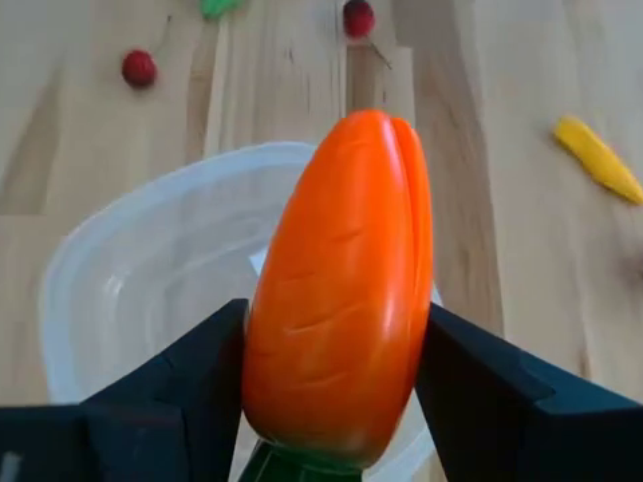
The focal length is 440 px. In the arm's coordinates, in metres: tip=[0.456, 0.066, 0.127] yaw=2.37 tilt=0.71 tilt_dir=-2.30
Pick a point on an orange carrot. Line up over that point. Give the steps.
Orange carrot: at (343, 289)
Going straight down, the gripper lands at: (331, 317)
Gap right in the image ≈ 0.000 m
Gap up in the image ≈ 0.000 m
Image right, in the arm's axes = (cos(yaw), sin(yaw)) = (cos(2.37), sin(2.37)) = (-0.717, 0.697)
Image up, in the arm's axes = (-sin(yaw), cos(yaw)) = (-0.697, -0.717)
Move = gap right * image right + gap up * image up = 0.000 * (-0.717, 0.697) + 0.000 * (-0.697, -0.717) = (0.000, 0.000) m
Target = tip + move = (0.456, 0.066) + (0.000, 0.000) = (0.456, 0.066) m
Distance to move = sqrt(0.000^2 + 0.000^2) = 0.000 m
Lined up before moving (within 0.02 m)? 0.000 < 0.02, so yes
